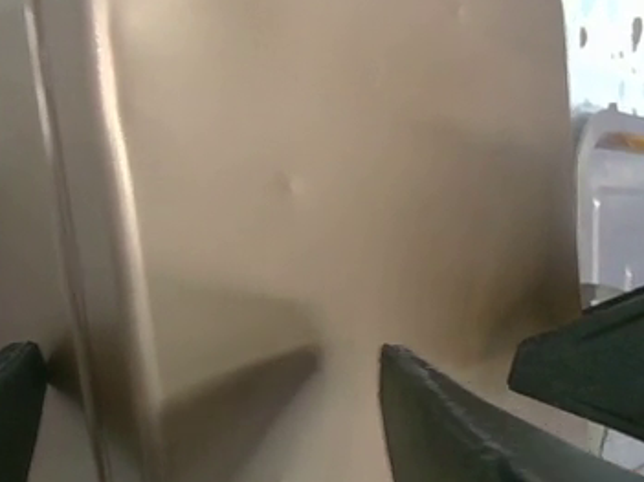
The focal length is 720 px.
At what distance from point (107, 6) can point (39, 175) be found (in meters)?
0.04

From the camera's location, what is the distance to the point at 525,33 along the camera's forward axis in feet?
0.69

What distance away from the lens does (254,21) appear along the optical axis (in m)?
0.14

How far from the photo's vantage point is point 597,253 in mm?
419

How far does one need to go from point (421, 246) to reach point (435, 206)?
0.038 ft

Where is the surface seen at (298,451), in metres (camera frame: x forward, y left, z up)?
(0.143, 0.005, -0.042)

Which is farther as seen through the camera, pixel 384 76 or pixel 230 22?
pixel 384 76

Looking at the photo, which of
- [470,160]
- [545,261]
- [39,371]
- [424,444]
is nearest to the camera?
[424,444]

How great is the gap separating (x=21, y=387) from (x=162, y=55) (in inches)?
2.58

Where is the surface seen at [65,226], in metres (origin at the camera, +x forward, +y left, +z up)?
(0.128, 0.047, 0.003)

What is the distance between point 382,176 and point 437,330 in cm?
4.3

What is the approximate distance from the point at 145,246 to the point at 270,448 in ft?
0.16

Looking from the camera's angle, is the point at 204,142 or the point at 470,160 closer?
the point at 204,142

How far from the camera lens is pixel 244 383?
134 mm

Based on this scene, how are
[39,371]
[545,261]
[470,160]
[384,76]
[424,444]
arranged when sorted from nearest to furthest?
1. [424,444]
2. [39,371]
3. [384,76]
4. [470,160]
5. [545,261]

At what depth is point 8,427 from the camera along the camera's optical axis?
0.393 feet

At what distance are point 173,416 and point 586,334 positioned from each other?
0.369 ft

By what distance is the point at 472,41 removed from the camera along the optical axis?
19.0 centimetres

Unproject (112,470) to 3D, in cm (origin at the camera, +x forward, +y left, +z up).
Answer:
(13.2, 4.0, -4.3)

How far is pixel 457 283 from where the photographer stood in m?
0.19

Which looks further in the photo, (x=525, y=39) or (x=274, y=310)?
(x=525, y=39)

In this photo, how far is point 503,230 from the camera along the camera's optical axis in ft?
0.67

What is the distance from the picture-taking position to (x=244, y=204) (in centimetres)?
13.5
